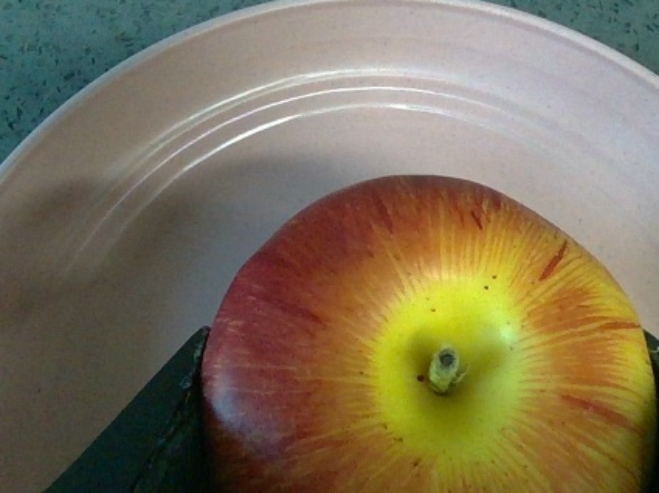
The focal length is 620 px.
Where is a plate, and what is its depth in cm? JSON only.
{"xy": [100, 245], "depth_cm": 14.2}
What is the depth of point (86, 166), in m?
0.140
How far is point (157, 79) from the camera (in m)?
0.147
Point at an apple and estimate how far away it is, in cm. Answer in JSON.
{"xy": [428, 377], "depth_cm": 7.9}
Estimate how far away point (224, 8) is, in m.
0.190
